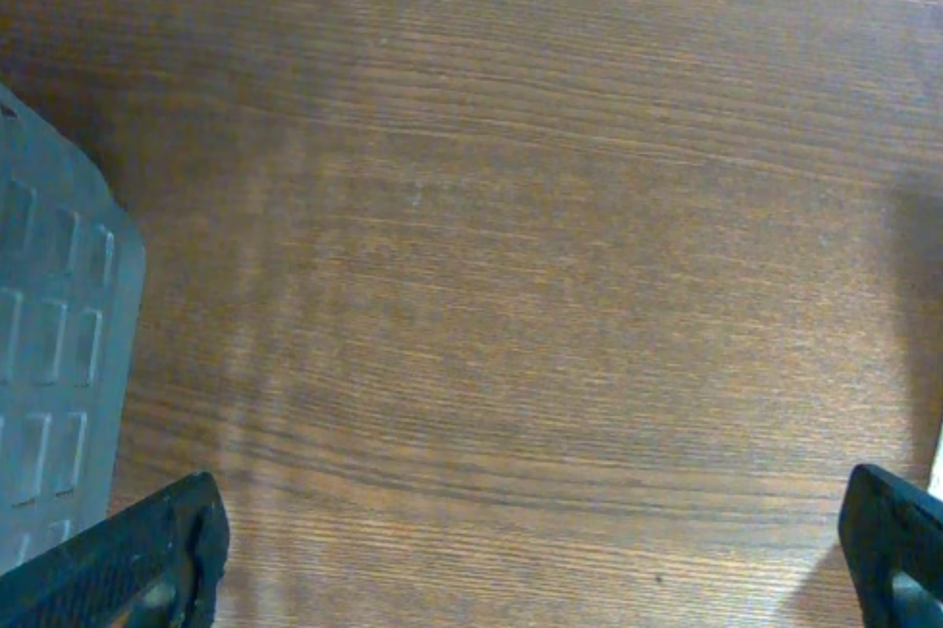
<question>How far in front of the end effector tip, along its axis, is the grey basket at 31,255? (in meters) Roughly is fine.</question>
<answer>0.11 m.</answer>
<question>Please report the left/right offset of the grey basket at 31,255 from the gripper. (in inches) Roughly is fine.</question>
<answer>6 in left.</answer>
